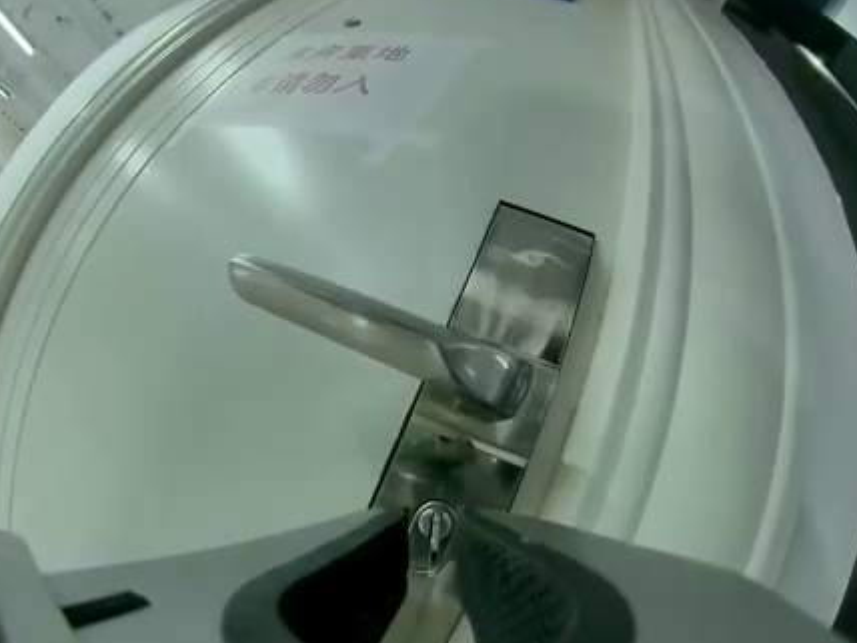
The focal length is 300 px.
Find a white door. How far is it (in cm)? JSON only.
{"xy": [153, 377], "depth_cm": 18.2}
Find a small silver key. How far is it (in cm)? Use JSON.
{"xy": [431, 537], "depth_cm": 14.4}
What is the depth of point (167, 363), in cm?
18.4
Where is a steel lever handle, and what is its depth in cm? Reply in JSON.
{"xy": [371, 335], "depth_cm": 10.6}
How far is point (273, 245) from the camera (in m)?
0.200
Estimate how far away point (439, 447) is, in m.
0.151
